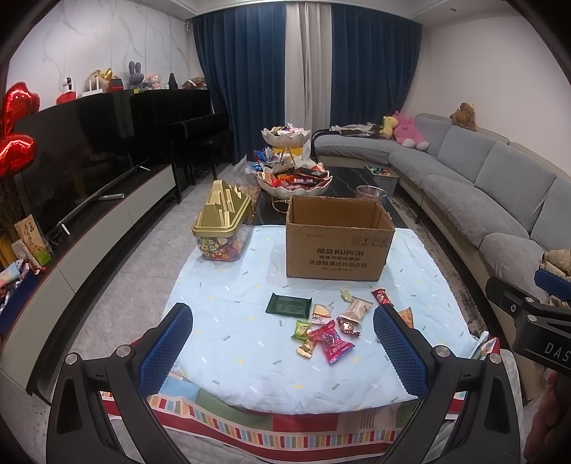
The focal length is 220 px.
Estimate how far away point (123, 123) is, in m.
1.242
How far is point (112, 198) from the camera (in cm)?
110.4
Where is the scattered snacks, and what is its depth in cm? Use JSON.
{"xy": [332, 344], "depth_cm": 35.5}
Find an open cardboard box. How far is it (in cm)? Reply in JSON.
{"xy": [339, 239], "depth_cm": 44.3}
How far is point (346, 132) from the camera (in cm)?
205.8
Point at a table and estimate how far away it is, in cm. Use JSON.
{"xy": [232, 357], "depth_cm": 36.1}
